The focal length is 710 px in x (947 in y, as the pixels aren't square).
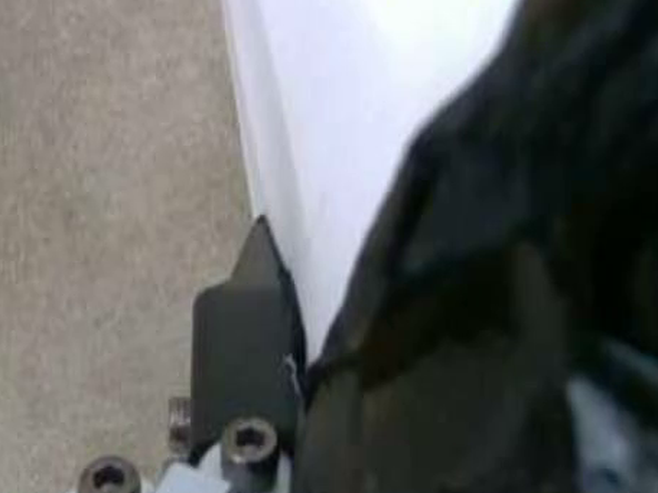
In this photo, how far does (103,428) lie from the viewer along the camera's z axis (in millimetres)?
391

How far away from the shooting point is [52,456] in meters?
0.37

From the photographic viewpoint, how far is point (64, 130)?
1.341 ft

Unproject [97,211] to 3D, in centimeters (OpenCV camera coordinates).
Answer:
(-14.0, -1.6, 41.1)

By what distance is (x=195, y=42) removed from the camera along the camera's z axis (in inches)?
18.62

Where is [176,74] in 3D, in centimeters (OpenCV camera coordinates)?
(-10.1, -8.6, 46.0)

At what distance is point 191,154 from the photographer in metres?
0.46

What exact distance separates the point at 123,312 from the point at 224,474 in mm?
331

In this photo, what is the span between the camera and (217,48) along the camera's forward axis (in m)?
0.48

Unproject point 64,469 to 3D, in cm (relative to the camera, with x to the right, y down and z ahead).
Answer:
(-14.8, 9.4, 37.6)

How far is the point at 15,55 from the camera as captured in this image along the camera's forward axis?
0.40m

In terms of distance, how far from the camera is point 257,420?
10.2 centimetres

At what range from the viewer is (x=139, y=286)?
418 mm
